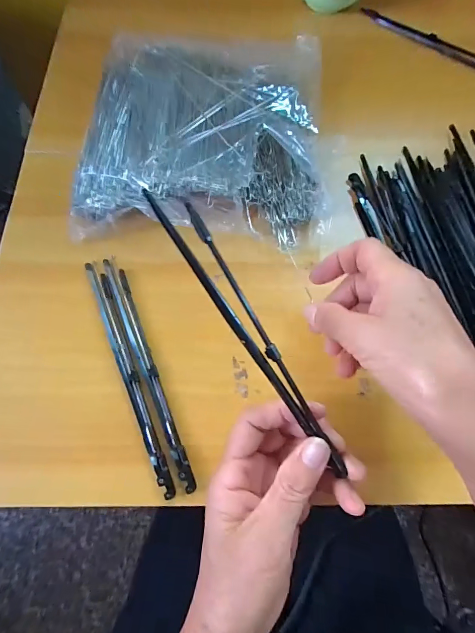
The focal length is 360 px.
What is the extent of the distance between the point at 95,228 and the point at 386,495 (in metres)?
0.299

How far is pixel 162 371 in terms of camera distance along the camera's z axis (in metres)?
0.266

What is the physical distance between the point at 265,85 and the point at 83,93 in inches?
7.16

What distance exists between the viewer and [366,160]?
334 millimetres

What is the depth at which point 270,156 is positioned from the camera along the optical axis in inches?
12.13

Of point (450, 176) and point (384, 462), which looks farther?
point (450, 176)

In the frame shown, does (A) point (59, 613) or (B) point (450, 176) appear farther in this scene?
(A) point (59, 613)

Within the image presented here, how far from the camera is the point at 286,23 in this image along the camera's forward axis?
16.14 inches

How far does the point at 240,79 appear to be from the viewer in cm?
33.7

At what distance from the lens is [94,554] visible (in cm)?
66.6

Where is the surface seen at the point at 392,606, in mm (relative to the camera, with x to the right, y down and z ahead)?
(146, 273, 337)

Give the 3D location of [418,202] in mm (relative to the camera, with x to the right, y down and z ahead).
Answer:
(160, -101, 316)

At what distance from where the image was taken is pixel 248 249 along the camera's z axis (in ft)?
0.954

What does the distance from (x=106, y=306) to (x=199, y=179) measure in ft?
0.417

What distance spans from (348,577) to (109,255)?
0.381 meters

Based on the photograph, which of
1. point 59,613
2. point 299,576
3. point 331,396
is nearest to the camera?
point 331,396

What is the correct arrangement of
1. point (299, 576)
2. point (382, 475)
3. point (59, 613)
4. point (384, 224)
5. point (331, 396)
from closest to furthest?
1. point (382, 475)
2. point (331, 396)
3. point (384, 224)
4. point (299, 576)
5. point (59, 613)

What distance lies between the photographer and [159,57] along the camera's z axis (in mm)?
337

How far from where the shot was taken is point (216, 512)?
7.87 inches

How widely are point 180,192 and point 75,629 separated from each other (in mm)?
768

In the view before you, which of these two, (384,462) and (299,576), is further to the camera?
(299,576)

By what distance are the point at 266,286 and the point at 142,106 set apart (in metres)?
0.197

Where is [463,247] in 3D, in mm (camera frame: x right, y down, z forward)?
(184, -57, 292)
